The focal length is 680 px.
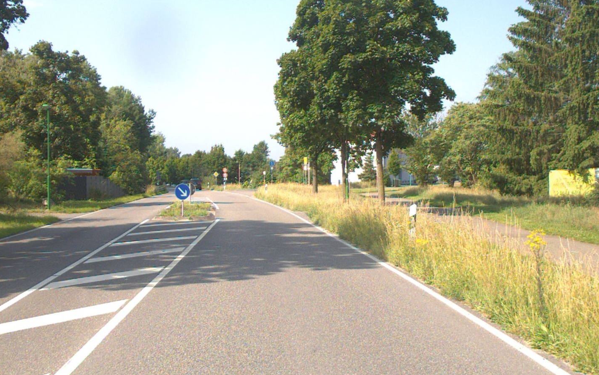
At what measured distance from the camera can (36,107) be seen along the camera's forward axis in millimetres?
38027

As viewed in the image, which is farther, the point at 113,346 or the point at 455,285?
the point at 455,285

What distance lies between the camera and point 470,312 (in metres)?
8.37

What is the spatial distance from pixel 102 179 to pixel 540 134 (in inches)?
1291

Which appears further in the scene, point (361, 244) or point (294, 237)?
point (294, 237)

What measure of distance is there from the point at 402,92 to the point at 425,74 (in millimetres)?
3168

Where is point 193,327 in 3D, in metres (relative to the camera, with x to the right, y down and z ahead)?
(-1.13, 1.43, 7.28)

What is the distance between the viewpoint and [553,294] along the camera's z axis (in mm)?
7233

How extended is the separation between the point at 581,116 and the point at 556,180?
162 inches

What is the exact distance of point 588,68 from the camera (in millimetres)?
36723

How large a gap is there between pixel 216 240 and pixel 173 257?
4.18 m

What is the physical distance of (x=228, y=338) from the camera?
22.0ft

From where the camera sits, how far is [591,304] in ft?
22.8

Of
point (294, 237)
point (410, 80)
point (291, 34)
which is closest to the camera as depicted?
point (294, 237)

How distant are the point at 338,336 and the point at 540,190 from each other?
34.6m

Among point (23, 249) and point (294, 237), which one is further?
point (294, 237)

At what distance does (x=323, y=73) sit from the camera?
2599 cm

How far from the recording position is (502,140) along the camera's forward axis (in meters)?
40.2

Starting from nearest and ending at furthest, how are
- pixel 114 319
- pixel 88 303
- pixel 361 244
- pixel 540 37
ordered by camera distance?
1. pixel 114 319
2. pixel 88 303
3. pixel 361 244
4. pixel 540 37

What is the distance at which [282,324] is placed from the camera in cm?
743

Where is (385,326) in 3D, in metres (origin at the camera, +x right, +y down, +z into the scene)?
(0.93, 1.43, 7.45)

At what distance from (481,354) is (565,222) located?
1566 cm

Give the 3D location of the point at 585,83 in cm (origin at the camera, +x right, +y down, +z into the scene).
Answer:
(1641, -566, 3974)
